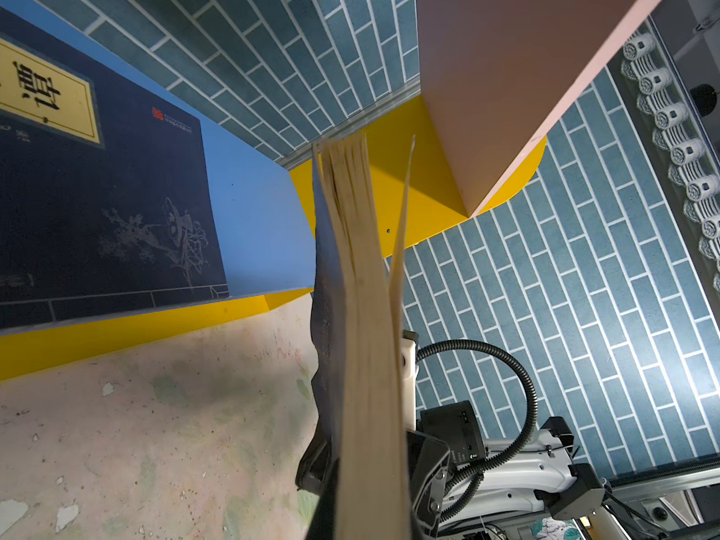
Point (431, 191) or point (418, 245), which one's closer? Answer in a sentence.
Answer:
Between point (418, 245) and point (431, 191), the one that comes first in depth is point (431, 191).
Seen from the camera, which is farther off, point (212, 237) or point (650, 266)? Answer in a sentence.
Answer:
Of point (212, 237) and point (650, 266), the one sitting further away is point (650, 266).
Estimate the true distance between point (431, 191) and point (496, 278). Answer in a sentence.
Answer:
Point (496, 278) lies at a distance from point (431, 191) of about 365 mm.
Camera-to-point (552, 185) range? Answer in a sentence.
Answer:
The distance between the lens and point (552, 185) is 723 mm.
